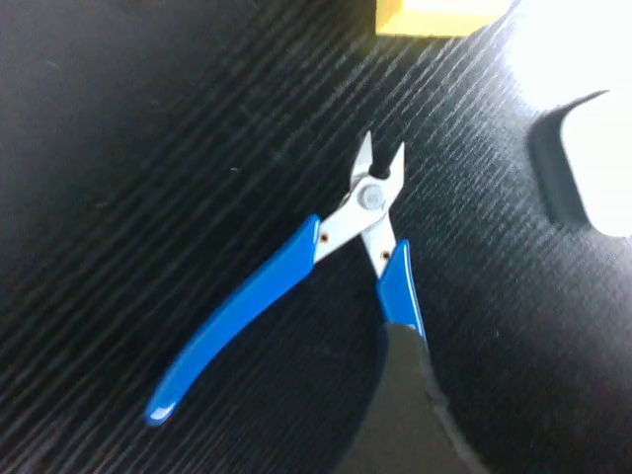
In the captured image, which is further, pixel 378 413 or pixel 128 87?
pixel 128 87

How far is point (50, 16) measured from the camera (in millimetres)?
187

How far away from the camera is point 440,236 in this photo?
21.3cm

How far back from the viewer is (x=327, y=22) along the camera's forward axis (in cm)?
19.8

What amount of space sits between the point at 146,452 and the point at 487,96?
0.170 meters

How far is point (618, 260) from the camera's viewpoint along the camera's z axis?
0.742ft

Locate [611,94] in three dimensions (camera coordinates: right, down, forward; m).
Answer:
(0.108, -0.057, 0.219)

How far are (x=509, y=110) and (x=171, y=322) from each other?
138mm

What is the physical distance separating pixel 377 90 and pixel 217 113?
0.054 metres

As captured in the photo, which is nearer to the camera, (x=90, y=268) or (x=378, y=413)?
(x=378, y=413)

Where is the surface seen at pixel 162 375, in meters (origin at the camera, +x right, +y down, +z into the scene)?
(-0.051, 0.042, 0.202)

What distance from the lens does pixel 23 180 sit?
7.42 inches

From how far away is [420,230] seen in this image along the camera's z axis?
21.2cm

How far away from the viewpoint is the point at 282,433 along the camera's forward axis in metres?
0.213

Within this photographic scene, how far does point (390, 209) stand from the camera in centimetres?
20.9

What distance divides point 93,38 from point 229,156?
0.055 m

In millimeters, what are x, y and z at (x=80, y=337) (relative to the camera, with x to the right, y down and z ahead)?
(-76, 28, 197)

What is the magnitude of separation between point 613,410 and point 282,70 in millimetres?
178

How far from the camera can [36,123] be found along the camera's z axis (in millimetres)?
188

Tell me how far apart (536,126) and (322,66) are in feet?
0.262
